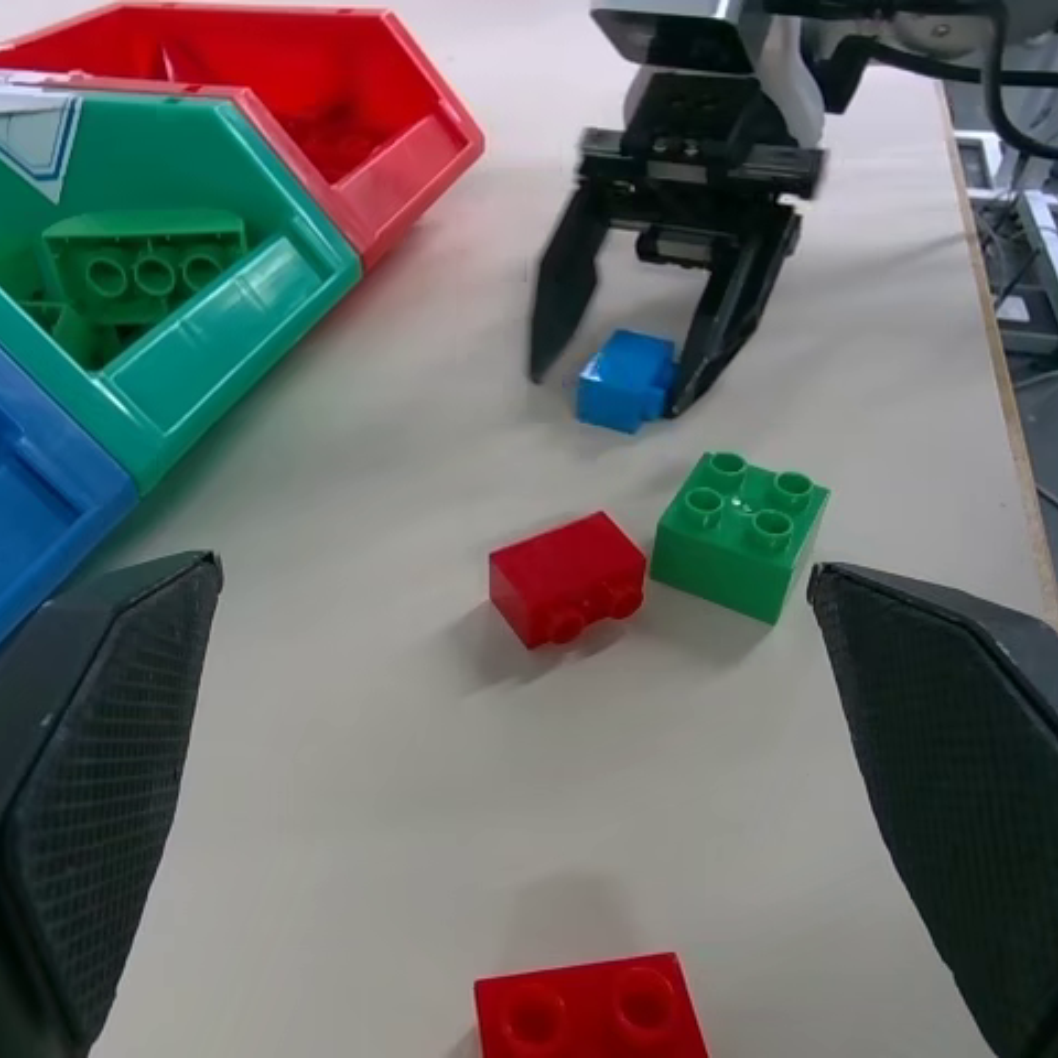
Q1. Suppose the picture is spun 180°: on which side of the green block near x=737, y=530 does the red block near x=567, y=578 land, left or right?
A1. right

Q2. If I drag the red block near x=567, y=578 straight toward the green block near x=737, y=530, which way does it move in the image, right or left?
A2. right

